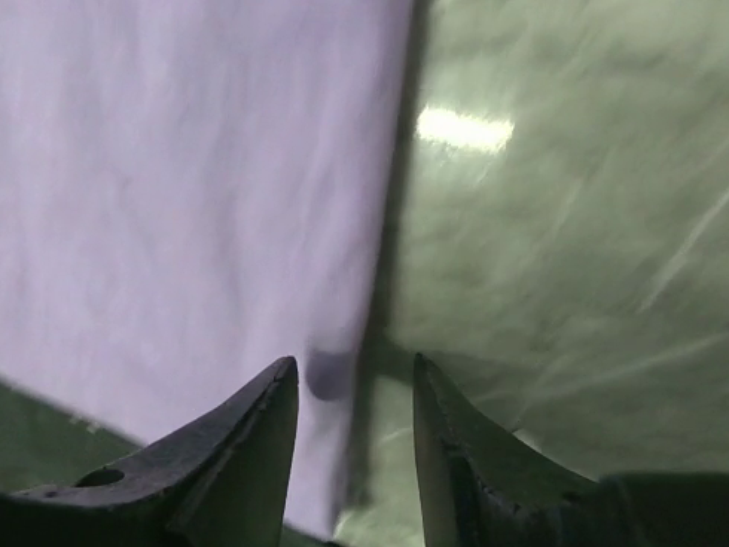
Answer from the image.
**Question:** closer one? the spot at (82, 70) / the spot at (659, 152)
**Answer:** spot at (659, 152)

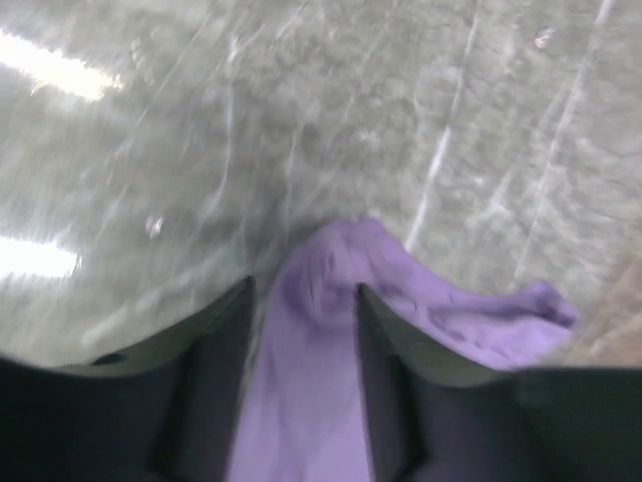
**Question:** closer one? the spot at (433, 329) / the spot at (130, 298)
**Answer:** spot at (130, 298)

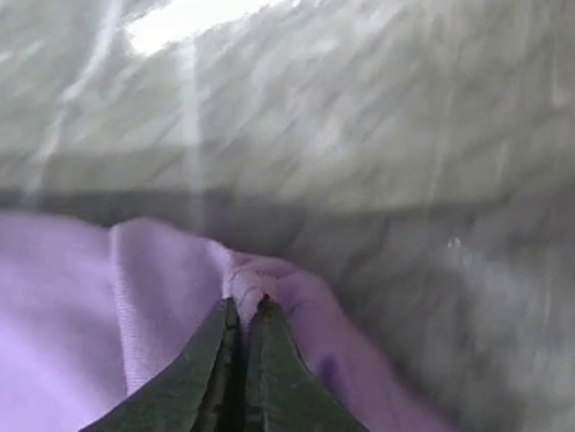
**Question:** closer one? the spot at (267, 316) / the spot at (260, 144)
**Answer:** spot at (267, 316)

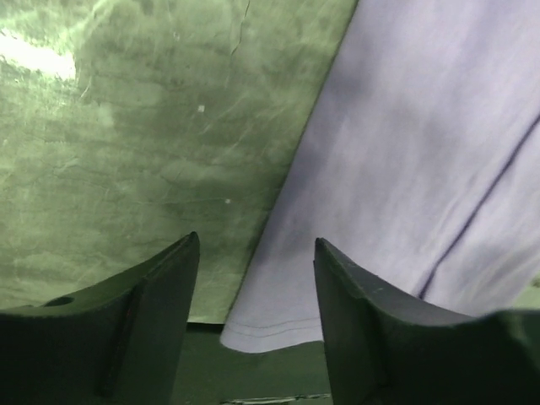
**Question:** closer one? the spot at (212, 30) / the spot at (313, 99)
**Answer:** spot at (212, 30)

